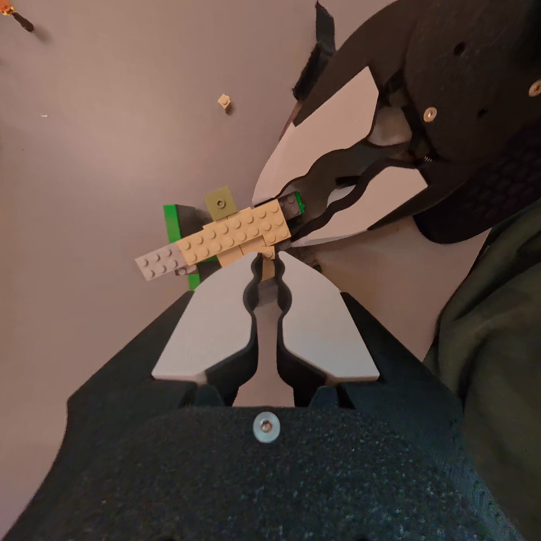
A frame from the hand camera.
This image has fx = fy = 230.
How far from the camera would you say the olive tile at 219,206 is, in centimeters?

The olive tile at 219,206 sits about 13.7 centimeters away.

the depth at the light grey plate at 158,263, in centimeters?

About 14.5 centimeters.

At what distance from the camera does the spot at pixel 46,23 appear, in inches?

Close to 6.8 inches.

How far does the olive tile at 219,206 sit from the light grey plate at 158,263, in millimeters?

That's roughly 54 millimeters.

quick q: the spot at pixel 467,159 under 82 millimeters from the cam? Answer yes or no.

no

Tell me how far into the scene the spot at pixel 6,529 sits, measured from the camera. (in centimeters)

That's 28.2 centimeters.

